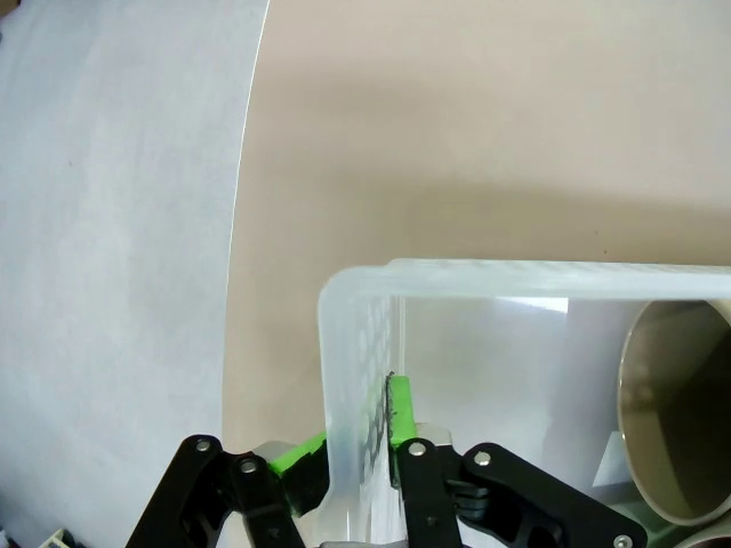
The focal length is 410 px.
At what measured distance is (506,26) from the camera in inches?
6.40

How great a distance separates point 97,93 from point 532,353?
1314 millimetres

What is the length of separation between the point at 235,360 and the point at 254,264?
5.3 centimetres

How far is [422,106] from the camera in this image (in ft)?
0.58

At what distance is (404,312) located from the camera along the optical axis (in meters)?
0.19

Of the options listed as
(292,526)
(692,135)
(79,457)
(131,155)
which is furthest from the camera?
(79,457)

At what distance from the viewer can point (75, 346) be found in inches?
44.74

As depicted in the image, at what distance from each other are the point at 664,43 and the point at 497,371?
202 millimetres

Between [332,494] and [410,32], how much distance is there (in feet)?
0.63

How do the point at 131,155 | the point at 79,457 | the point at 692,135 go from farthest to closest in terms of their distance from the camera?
the point at 79,457 → the point at 131,155 → the point at 692,135

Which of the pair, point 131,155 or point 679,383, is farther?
point 131,155

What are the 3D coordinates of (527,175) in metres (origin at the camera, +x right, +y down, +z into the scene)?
(0.079, -0.050, 0.176)

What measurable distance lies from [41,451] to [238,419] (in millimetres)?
1762

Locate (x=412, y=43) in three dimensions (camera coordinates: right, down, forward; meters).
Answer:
(0.026, -0.112, 0.170)

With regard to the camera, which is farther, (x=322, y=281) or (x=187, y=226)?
(x=187, y=226)

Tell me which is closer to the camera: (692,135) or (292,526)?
(292,526)

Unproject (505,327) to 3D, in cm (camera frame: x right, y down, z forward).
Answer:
(7.2, 2.1, 19.1)

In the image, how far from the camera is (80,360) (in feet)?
3.75

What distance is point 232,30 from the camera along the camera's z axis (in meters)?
0.91

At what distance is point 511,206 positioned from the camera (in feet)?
0.59

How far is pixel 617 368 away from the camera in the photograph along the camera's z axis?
0.19 m

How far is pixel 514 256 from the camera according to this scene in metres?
0.18

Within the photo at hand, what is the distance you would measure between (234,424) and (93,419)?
134.7 cm
